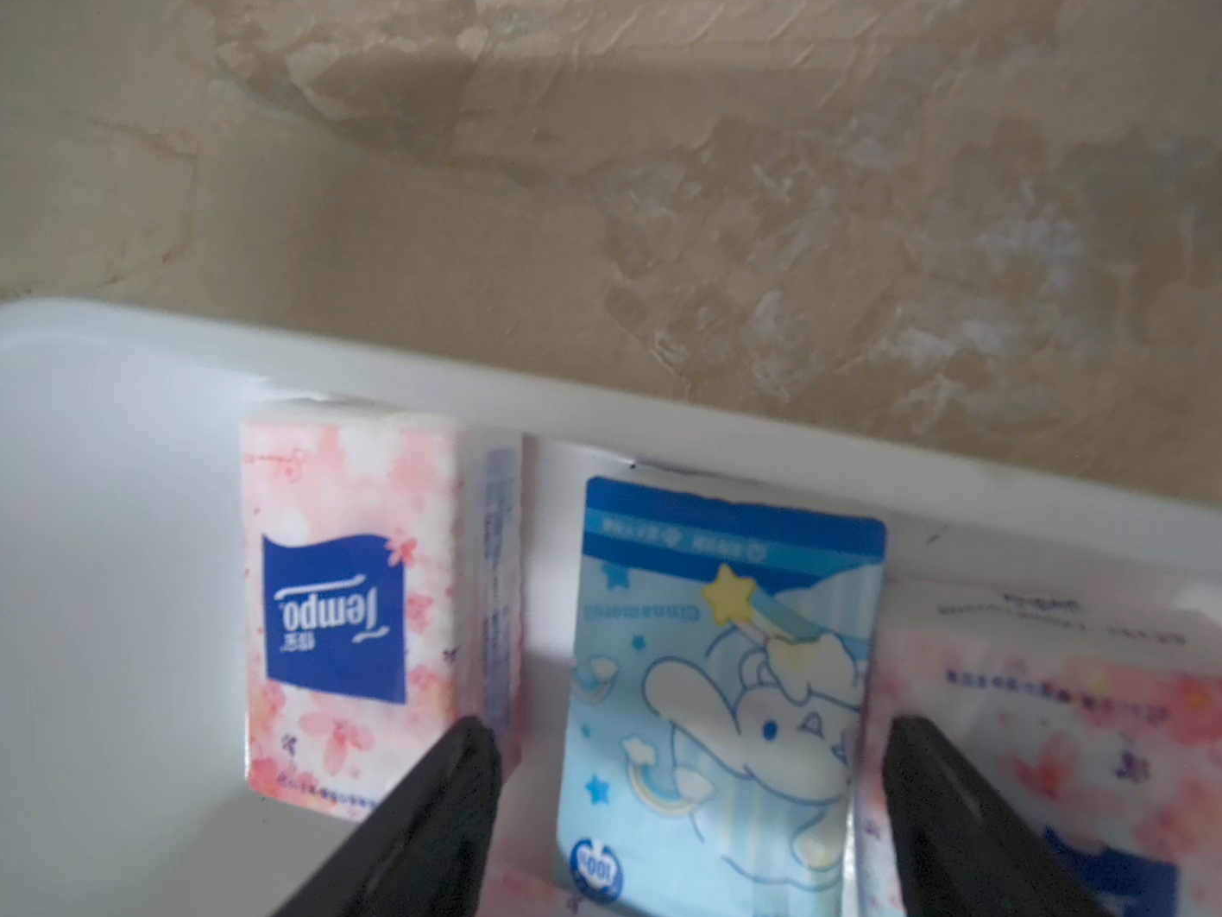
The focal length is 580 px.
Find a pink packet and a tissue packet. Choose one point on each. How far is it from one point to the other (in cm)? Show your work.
Pink packet: at (1111, 713), depth ≈ 8.6 cm
Tissue packet: at (727, 594), depth ≈ 9.8 cm
Offset in the image plane ≈ 5.8 cm
Depth offset = 9.8 - 8.6 = 1.2 cm
Distance = sqrt(offset in the image plane^2 + depth offset^2) = sqrt(5.8^2 + 1.2^2) = 5.9 cm
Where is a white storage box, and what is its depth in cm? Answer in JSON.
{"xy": [71, 821], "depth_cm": 12.2}
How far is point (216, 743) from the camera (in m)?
0.147
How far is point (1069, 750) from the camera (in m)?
0.087
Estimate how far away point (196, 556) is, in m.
0.137
